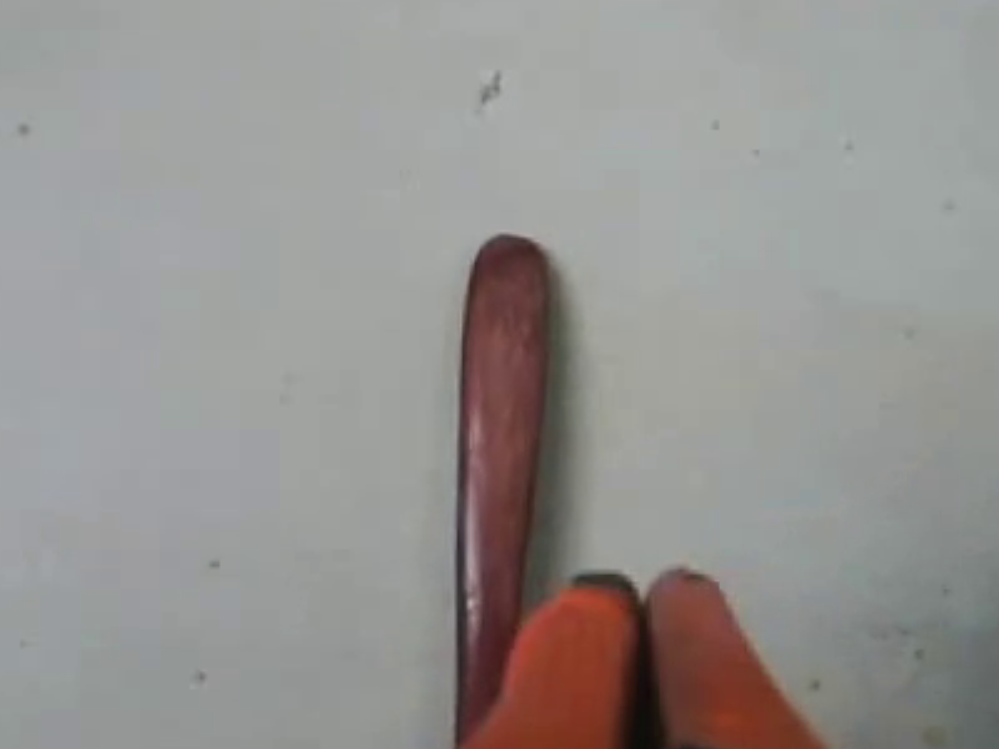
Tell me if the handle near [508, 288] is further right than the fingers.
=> Nope
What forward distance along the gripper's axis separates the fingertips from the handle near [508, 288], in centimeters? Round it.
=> 10
